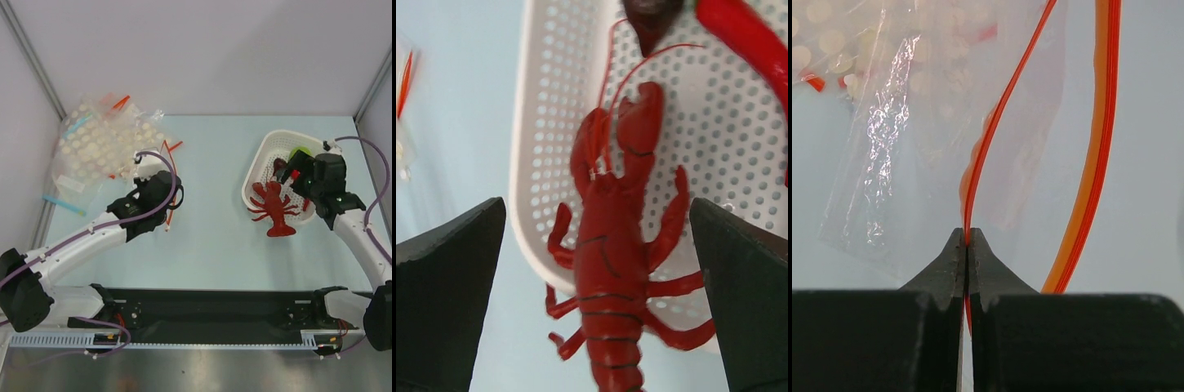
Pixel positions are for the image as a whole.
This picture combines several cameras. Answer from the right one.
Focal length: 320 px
<question>Distance of point column 875, row 252 relative to point column 1176, row 192?
A) 0.327 metres
B) 0.162 metres</question>
<answer>A</answer>
<question>Distance of point column 986, row 63 relative to point column 899, row 170?
A) 0.319 metres
B) 0.081 metres
C) 0.161 metres</question>
<answer>C</answer>
<question>Distance of point column 893, row 275 relative to point column 992, row 234?
A) 0.052 metres
B) 0.218 metres
C) 0.107 metres
D) 0.446 metres</question>
<answer>C</answer>
<question>What's the distance from my viewpoint to point column 893, row 275?
A) 0.312 metres
B) 0.680 metres</question>
<answer>A</answer>
<question>Would you say point column 990, row 268 is behind point column 899, row 170, depth-wise, from the camera's view?
A) No
B) Yes</question>
<answer>A</answer>
